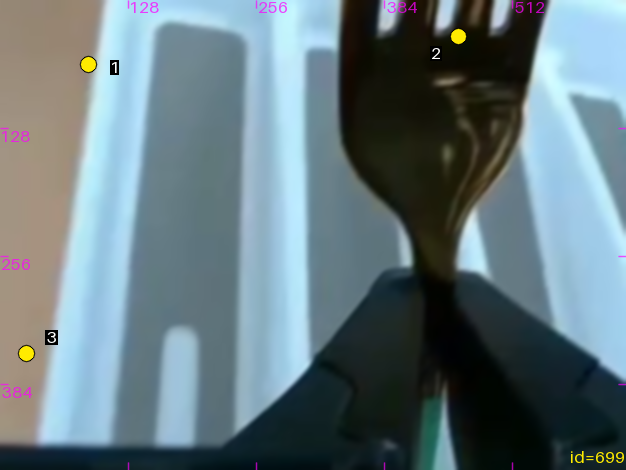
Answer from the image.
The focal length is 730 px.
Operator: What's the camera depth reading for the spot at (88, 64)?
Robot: 267mm
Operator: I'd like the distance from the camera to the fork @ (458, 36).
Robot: 100mm
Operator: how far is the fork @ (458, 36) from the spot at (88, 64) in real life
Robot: 199mm
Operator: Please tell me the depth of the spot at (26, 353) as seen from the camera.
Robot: 219mm
